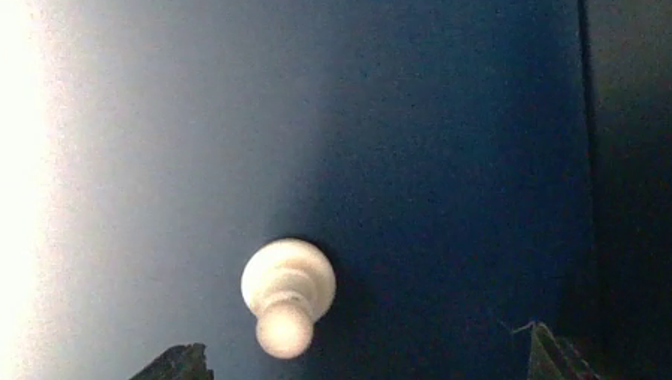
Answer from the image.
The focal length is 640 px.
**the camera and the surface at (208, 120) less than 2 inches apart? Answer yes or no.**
no

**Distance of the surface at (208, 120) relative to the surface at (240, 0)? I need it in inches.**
approx 0.8 inches

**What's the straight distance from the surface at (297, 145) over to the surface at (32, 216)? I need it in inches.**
approx 1.8 inches

